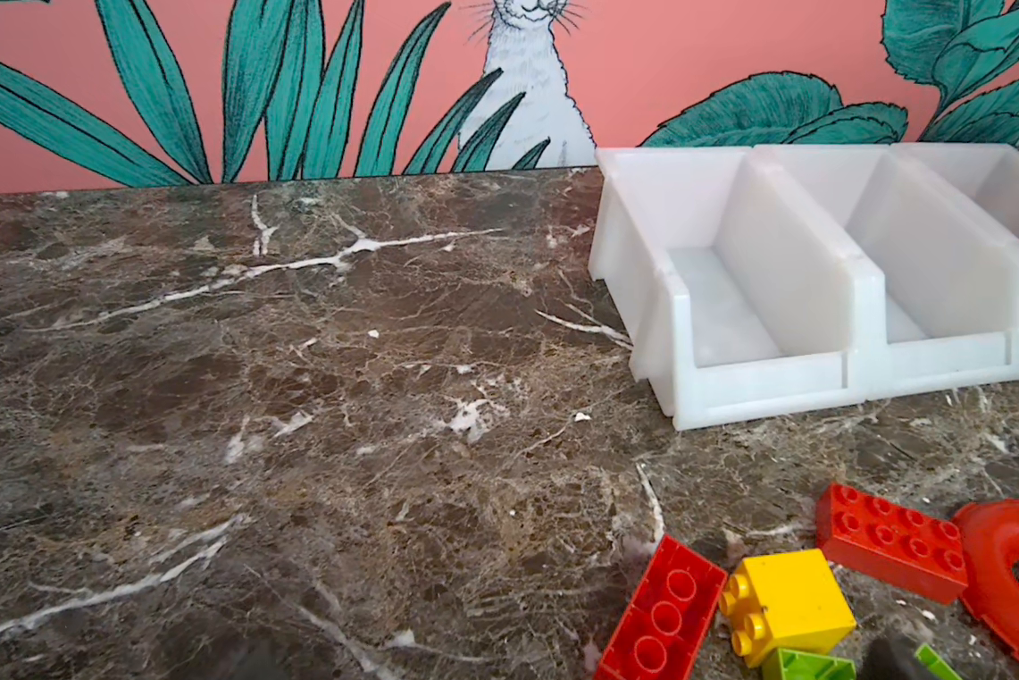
**How much does the yellow brick at (781, 601) measure along its longest side?
(1) 2.9 centimetres
(2) 5.0 centimetres
(3) 8.6 centimetres**
2

**Find which of the long red studded plastic brick at (900, 545) and the yellow brick at (781, 601) lies farther from the camera.
(1) the long red studded plastic brick
(2) the yellow brick**
1

**How wide does the long red studded plastic brick at (900, 545) measure?
(1) 2.2 centimetres
(2) 5.9 centimetres
(3) 3.7 centimetres
(4) 1.4 centimetres**
3

